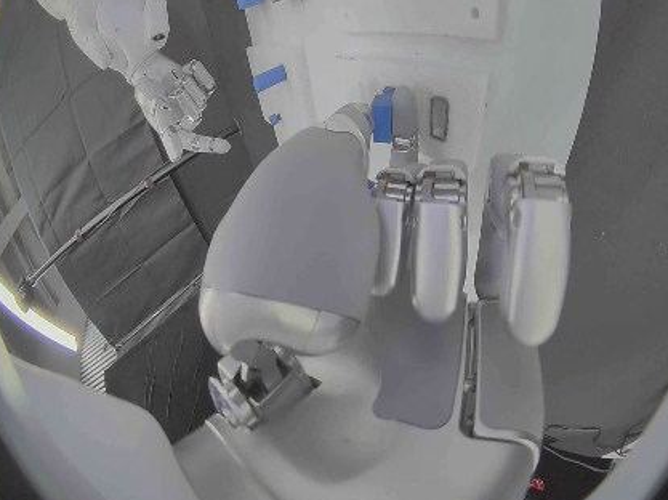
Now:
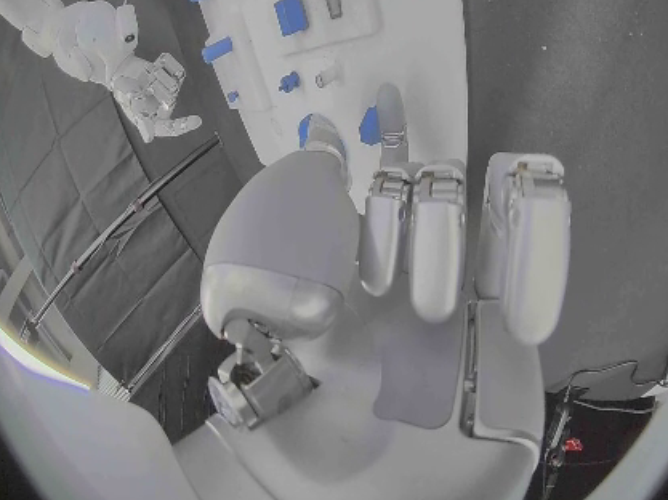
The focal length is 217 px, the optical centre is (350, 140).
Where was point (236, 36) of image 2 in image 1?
[292, 69]
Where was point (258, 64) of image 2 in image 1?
[314, 106]
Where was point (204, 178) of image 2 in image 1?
[216, 157]
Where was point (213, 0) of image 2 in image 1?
[265, 15]
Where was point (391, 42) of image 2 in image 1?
[483, 180]
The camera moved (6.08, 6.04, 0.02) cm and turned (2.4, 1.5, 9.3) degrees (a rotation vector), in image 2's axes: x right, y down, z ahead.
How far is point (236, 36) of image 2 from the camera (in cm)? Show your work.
Same point in image 1: (292, 69)
Lens distortion: too large to triangulate
Depth: about 23.0 cm
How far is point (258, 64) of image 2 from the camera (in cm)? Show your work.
Same point in image 1: (314, 106)
Lens distortion: too large to triangulate
Depth: about 24.8 cm
